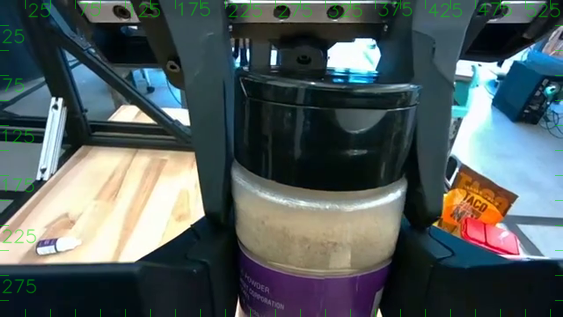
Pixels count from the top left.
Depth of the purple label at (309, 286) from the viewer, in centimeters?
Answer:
It's about 6.5 cm away.
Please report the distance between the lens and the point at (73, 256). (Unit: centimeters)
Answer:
That's 39.0 cm.
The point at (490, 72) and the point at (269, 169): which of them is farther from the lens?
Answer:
The point at (490, 72) is deeper.
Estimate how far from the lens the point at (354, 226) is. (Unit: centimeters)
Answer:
6.1 cm from the camera.
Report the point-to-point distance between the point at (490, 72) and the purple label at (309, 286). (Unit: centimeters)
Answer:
It comes to 456.1 cm.
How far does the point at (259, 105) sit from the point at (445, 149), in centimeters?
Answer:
Roughly 5.1 cm in a straight line.
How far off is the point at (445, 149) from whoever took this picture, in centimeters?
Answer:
The depth is 7.5 cm.
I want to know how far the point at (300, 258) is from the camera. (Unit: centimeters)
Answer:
It's roughly 6.3 cm from the lens.
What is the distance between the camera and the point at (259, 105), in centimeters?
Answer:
6.0 cm.
